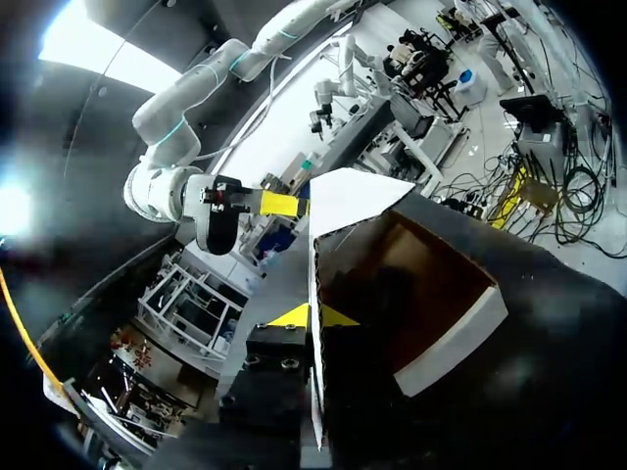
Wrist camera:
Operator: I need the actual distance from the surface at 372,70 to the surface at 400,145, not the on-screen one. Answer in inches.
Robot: 31.7 in
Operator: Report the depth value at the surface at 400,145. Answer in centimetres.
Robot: 182.2 cm
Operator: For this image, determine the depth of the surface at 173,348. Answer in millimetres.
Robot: 2299 mm
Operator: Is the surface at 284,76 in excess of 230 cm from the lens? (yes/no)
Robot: yes
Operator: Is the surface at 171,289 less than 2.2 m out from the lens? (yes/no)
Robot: no
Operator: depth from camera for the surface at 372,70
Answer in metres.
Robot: 1.274 m
